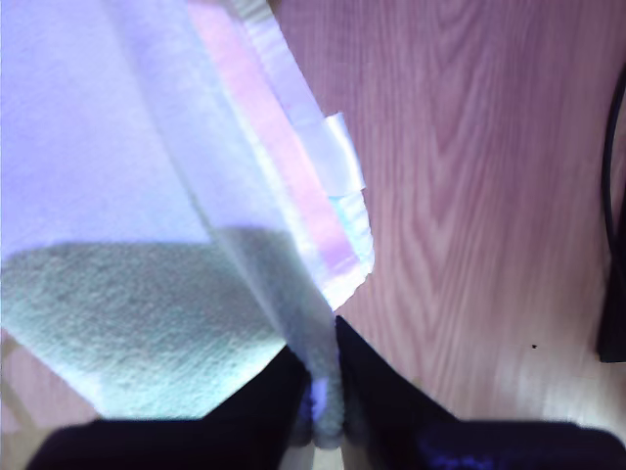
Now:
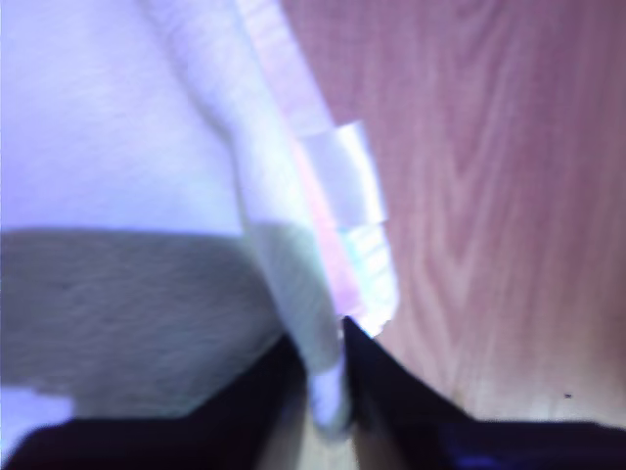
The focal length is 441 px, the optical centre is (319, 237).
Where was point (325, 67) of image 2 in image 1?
[334, 67]
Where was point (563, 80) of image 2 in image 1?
[531, 79]
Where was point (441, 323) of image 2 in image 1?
[424, 274]
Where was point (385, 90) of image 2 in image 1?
[381, 85]
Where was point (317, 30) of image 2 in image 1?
[329, 39]
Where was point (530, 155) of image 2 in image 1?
[501, 140]
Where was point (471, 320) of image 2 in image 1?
[450, 273]
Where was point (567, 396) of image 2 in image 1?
[533, 346]
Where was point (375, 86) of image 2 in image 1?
[373, 82]
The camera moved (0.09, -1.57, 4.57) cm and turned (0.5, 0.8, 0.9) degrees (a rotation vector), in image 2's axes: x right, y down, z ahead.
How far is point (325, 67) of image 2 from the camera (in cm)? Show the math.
Same point in image 1: (334, 67)
Lens distortion: small
Corrected for the turn = (334, 67) rotated by (-0.5, -0.8, -0.9) degrees = (325, 71)
Disparity in y = 71 − 67 = 4 px, too small to triangulate
Estimated depth ≈ 14.5 cm
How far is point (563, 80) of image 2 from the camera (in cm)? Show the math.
Same point in image 1: (531, 79)
Lens distortion: small
Corrected for the turn = (531, 79) rotated by (-0.5, -0.8, -0.9) degrees = (520, 81)
Disparity in x = 520 − 563 = -43 px
Pixels from centre = 520 − 319 = 201 px
Depth = (focal length × move right − pixels from centre × move ahead) ÷ disparity = (441 × 0.09 − 201 × 4.57) ÷ (-43) = (39.69 − 918.57) ÷ (-43) = -878.88 ÷ (-43) = 20.4 cm
